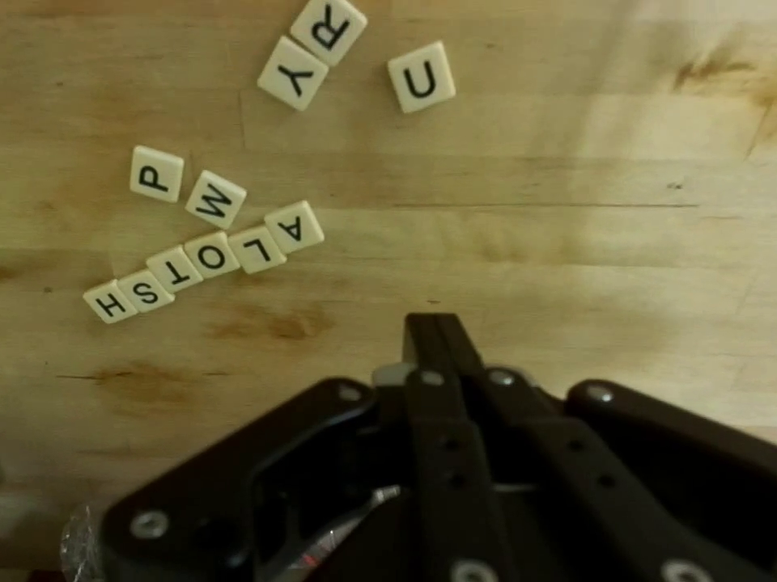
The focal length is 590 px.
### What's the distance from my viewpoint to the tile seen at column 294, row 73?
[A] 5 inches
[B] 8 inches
B

